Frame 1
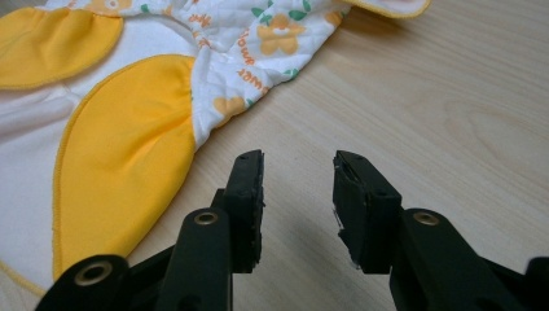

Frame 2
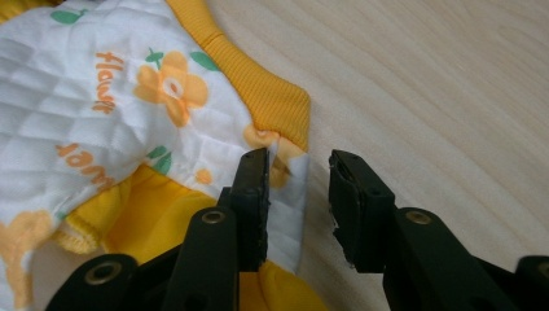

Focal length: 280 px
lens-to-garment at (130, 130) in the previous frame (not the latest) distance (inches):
6.1
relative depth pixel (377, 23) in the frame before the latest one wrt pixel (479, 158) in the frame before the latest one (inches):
2.2
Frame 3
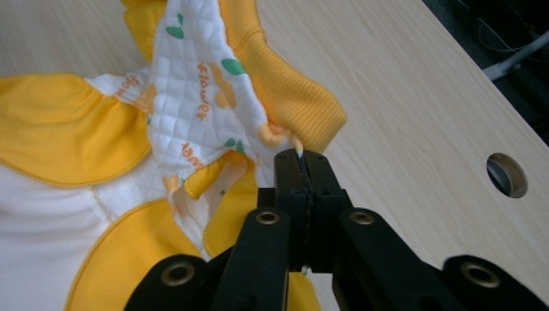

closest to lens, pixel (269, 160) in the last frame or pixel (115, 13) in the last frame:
pixel (269, 160) in the last frame
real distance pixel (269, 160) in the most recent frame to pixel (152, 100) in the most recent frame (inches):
3.9
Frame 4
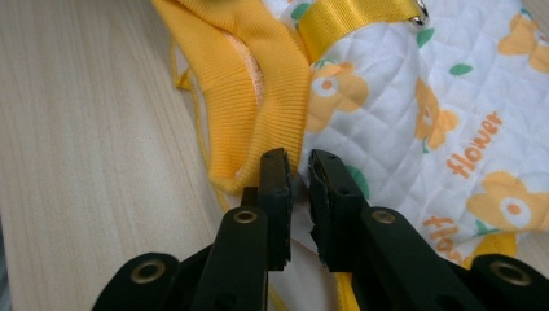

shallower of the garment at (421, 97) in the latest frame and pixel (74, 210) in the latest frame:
garment at (421, 97) in the latest frame
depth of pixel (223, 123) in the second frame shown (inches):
3.5
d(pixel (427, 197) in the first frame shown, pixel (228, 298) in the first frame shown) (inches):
4.6
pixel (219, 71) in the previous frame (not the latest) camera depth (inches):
4.4
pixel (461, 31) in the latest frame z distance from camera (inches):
4.7
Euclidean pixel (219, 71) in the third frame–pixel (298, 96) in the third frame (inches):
1.4
